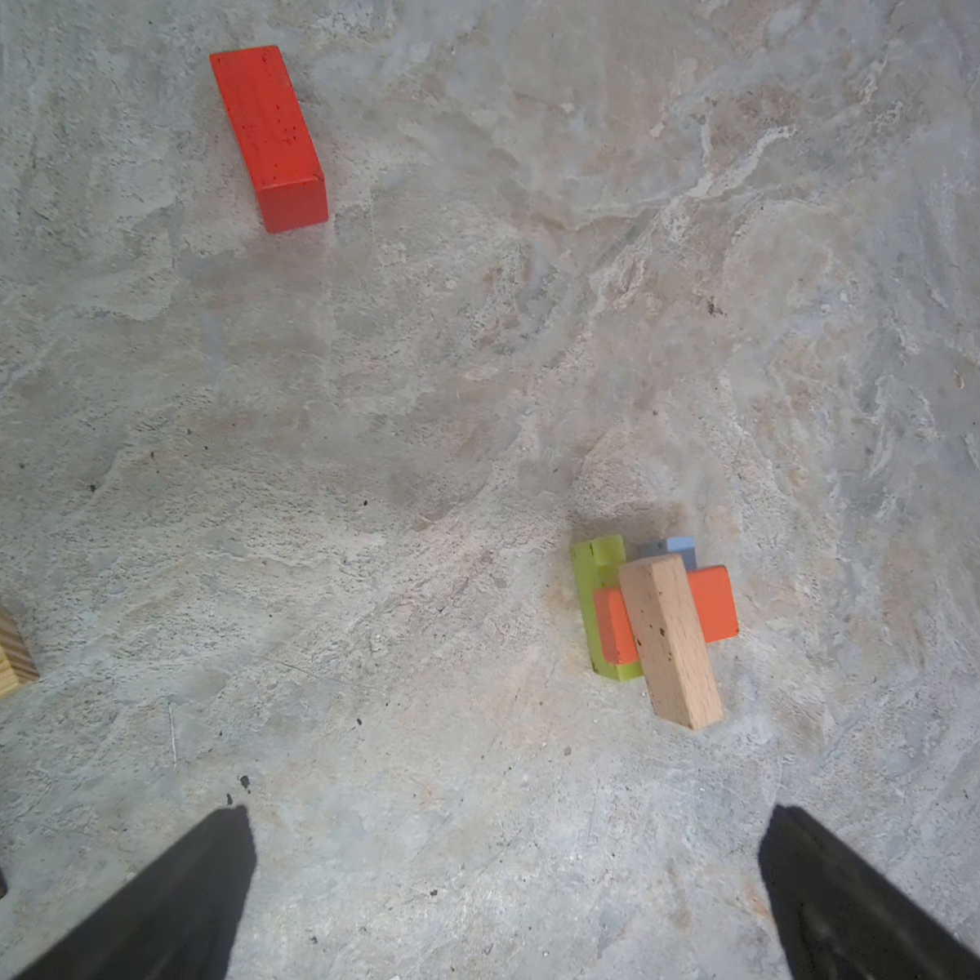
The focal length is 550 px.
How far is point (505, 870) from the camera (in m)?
0.251
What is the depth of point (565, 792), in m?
0.261
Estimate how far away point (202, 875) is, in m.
0.078
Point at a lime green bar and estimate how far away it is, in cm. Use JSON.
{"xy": [594, 594], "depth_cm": 24.0}
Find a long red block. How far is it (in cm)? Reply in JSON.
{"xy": [268, 135], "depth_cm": 23.3}
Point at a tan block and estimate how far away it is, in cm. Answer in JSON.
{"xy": [672, 654], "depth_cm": 20.1}
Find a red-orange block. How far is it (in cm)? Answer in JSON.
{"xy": [713, 603], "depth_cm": 24.1}
